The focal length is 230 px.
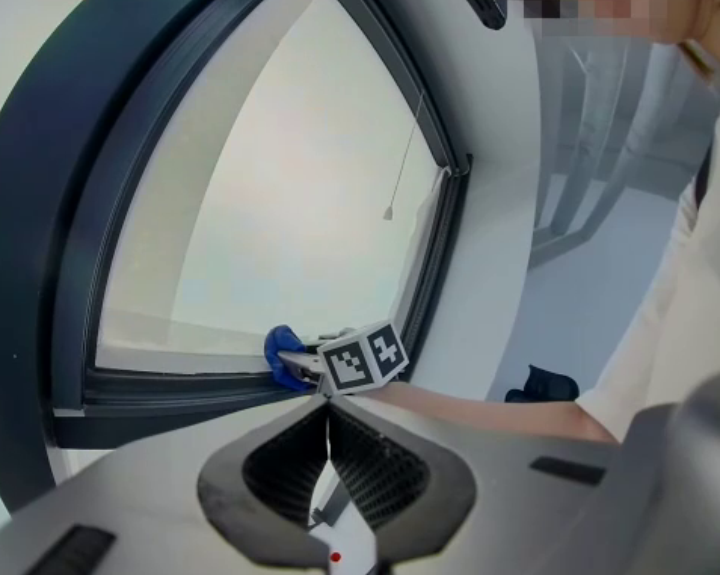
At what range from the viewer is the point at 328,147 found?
384mm

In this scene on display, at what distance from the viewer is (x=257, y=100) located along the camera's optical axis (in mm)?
251

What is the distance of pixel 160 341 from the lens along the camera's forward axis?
0.232 meters

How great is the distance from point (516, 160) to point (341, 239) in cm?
78.5

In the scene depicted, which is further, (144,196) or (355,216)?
(355,216)

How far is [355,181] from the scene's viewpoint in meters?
0.467

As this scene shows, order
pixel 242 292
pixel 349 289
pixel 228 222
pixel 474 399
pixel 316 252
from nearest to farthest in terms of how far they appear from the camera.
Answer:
pixel 228 222, pixel 242 292, pixel 316 252, pixel 349 289, pixel 474 399

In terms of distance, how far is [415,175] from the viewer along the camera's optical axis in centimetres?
69.2

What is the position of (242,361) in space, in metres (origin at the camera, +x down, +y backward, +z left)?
(0.122, -0.327, 0.187)

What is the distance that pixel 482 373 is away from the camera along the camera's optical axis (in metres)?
0.681

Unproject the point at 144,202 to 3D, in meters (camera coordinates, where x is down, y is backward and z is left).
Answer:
(-0.097, -0.181, 0.241)

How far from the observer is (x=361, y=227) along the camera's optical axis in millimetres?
524

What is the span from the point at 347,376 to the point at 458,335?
60.2 centimetres

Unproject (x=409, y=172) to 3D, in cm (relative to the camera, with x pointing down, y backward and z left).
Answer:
(-35.0, -65.6, -15.9)

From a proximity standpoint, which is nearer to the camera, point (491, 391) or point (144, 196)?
point (144, 196)

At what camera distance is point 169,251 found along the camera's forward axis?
0.221 metres

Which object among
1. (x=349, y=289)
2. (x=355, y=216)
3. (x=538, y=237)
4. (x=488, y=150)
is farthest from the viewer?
(x=538, y=237)

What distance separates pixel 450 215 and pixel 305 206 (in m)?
0.609

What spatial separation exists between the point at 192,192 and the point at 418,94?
0.595 meters

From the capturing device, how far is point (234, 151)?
0.830ft

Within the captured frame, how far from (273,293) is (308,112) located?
325 mm

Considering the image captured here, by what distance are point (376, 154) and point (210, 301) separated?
481 mm

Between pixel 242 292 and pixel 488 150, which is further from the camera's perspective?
pixel 488 150
